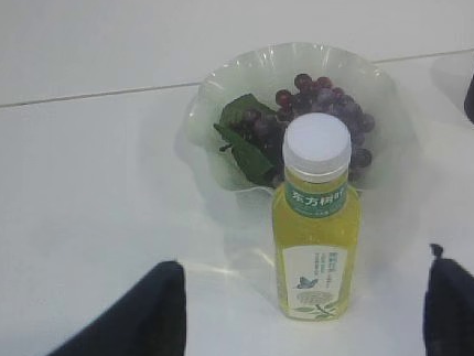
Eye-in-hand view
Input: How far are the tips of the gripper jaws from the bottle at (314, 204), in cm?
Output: 21.4
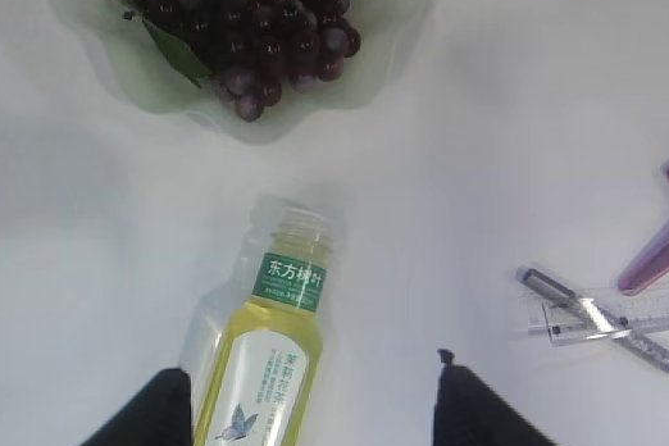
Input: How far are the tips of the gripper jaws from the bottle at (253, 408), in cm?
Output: 23.7
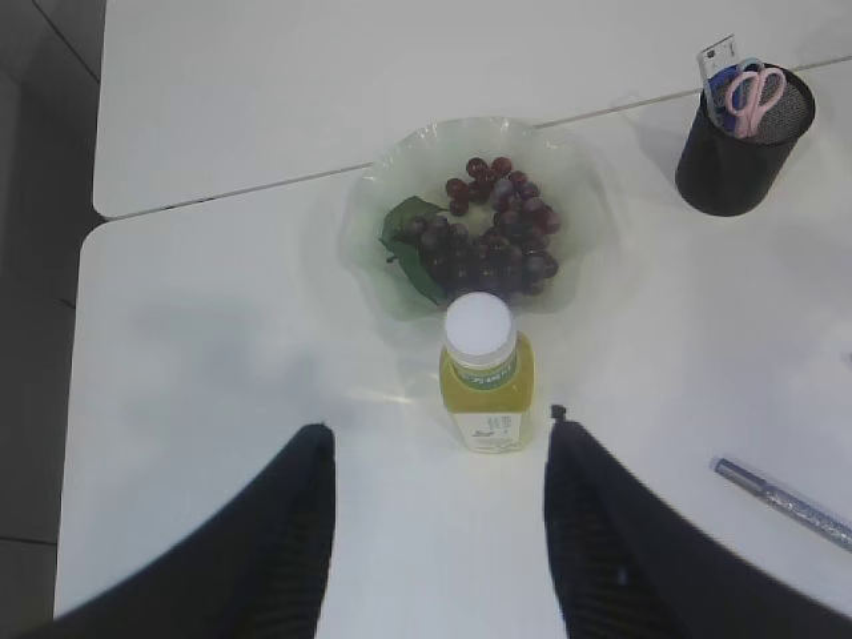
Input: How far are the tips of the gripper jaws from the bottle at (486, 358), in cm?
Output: 23.6
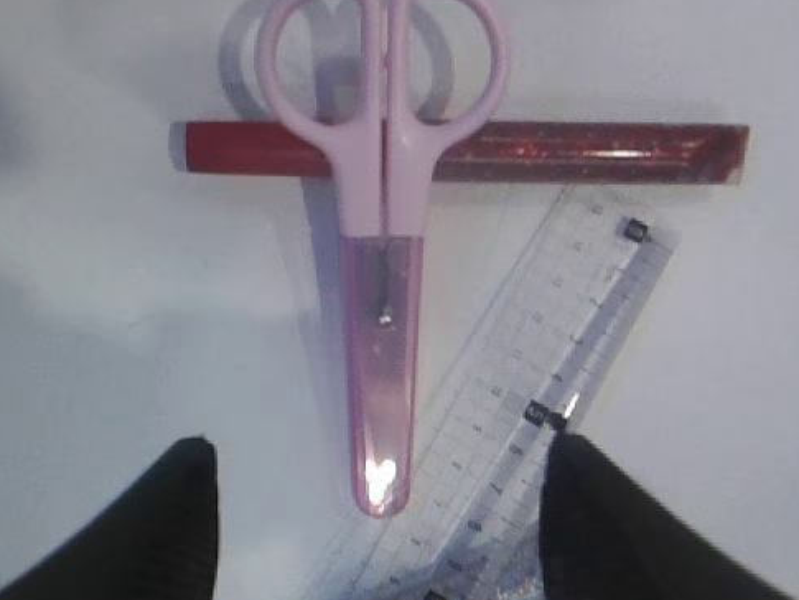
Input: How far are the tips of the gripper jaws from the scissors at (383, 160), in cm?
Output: 8.0
